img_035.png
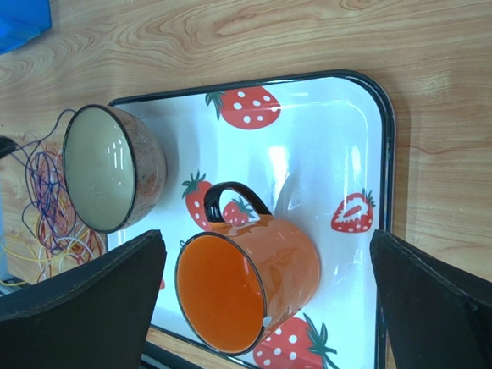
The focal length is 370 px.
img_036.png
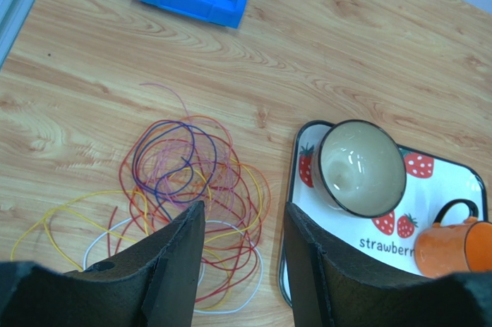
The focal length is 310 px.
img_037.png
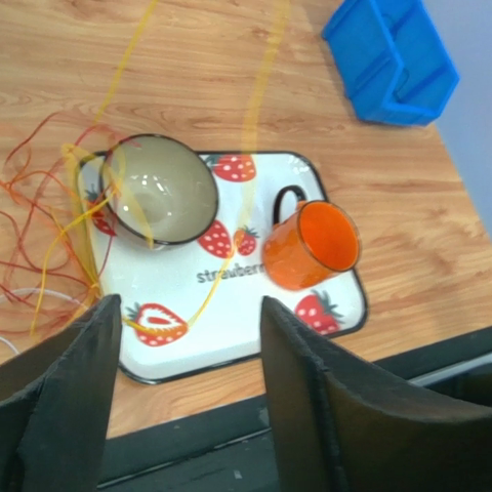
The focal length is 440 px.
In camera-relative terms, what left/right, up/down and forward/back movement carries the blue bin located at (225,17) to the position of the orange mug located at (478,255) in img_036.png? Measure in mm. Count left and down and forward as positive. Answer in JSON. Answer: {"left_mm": -351, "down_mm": 329, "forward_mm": 0}
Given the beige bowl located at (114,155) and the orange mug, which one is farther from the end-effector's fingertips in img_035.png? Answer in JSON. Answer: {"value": "beige bowl"}
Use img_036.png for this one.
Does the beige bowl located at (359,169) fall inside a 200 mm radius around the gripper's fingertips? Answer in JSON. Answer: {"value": false}
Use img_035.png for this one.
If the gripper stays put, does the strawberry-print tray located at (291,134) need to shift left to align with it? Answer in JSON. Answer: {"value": true}
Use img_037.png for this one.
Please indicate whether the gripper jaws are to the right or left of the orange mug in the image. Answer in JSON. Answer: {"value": "left"}
